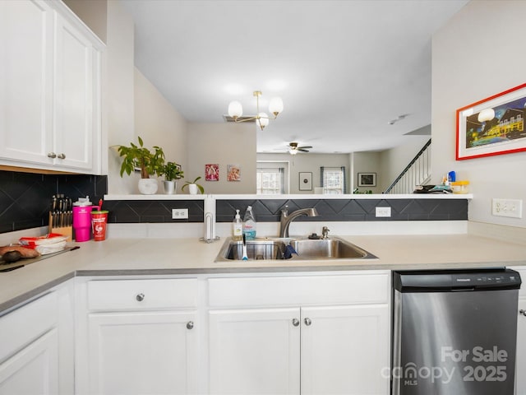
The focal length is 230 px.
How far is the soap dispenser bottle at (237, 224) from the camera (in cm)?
156.8
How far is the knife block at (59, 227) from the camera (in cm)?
144.4
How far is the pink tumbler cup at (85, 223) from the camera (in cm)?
147.1
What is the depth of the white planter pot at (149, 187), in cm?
165.1
